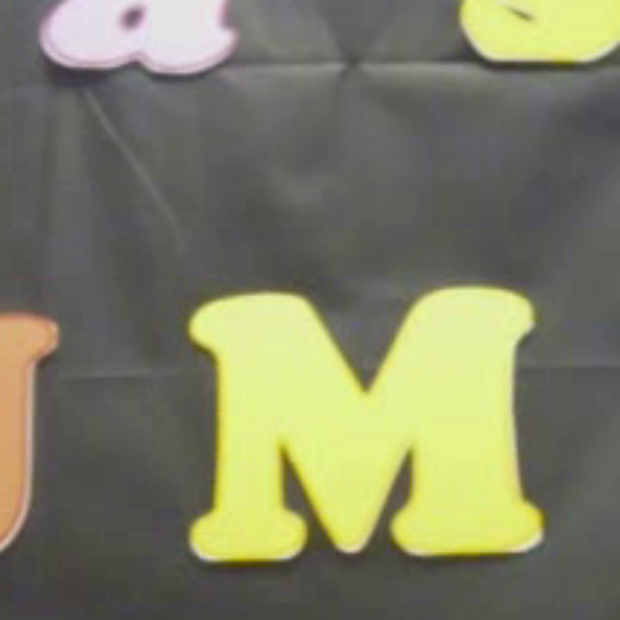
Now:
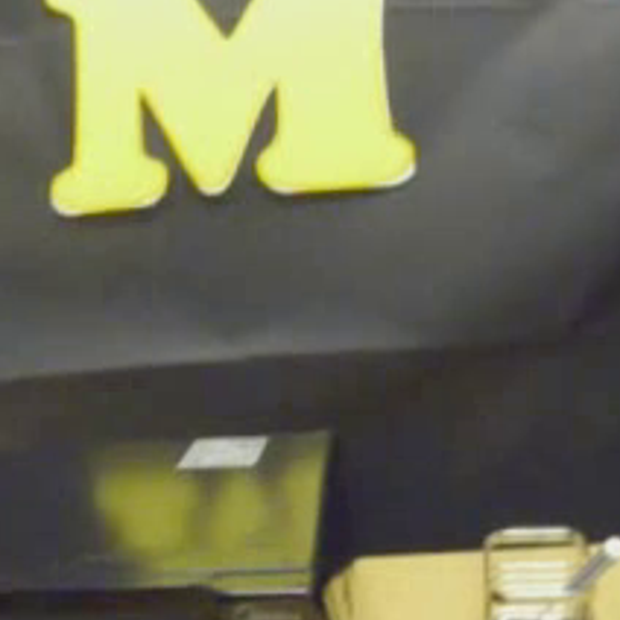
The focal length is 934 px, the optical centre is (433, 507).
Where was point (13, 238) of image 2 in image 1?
[151, 577]
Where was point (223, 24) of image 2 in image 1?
[362, 377]
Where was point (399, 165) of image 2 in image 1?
[527, 532]
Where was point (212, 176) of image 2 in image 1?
[348, 534]
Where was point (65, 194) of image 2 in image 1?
[205, 539]
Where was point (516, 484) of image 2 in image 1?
out of view
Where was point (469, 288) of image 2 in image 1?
out of view
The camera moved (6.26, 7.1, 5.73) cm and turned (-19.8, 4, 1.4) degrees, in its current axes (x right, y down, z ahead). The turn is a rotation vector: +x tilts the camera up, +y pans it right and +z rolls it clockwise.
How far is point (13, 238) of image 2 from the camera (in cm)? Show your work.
Same point in image 1: (151, 577)
Lens distortion: too large to triangulate
Estimated depth: about 84.1 cm
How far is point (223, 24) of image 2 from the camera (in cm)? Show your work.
Same point in image 1: (362, 377)
Lens distortion: too large to triangulate
Estimated depth: about 79.7 cm
